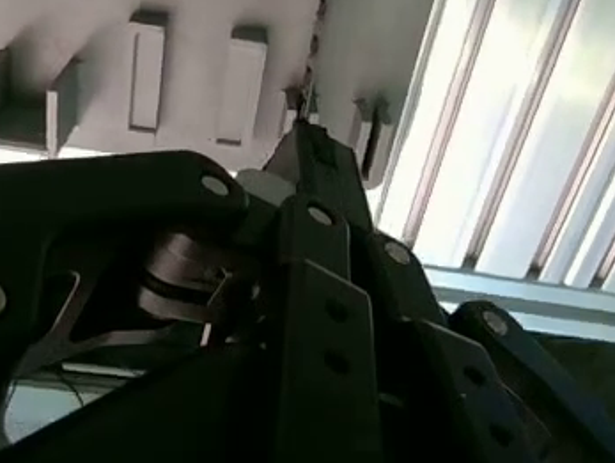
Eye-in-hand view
(1) What depth would a depth sensor at the camera report for the spot at (454, 121) in cm?
Solution: 36.5 cm
(2) What depth would a depth sensor at the camera report for the spot at (364, 220) in cm?
Solution: 14.4 cm
(3) What depth would a depth sensor at the camera report for the spot at (38, 196) in cm?
Solution: 9.4 cm
(4) What depth would a depth sensor at the camera report for the spot at (309, 242) in cm?
Solution: 11.7 cm
(5) What depth would a depth sensor at the camera report for the spot at (614, 254) in cm?
Solution: 41.8 cm
(6) What depth would a depth sensor at the camera report for the spot at (369, 6) in cm?
Solution: 32.5 cm
(7) Please report the distance between the lens and the spot at (284, 341). In cm, please.
Solution: 8.8 cm
